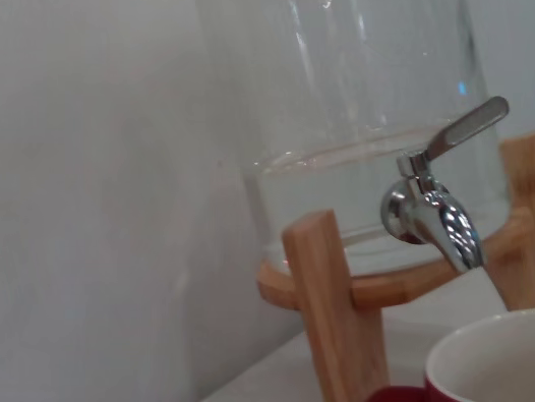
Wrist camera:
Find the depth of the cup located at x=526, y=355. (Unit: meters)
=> approximately 0.262 meters
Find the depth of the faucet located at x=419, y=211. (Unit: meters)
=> approximately 0.278 meters
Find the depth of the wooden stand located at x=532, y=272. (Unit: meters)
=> approximately 0.373 meters
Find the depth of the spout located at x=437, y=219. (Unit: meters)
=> approximately 0.269 meters
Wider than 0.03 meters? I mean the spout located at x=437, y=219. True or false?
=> false
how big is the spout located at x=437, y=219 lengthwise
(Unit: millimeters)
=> approximately 38 millimeters
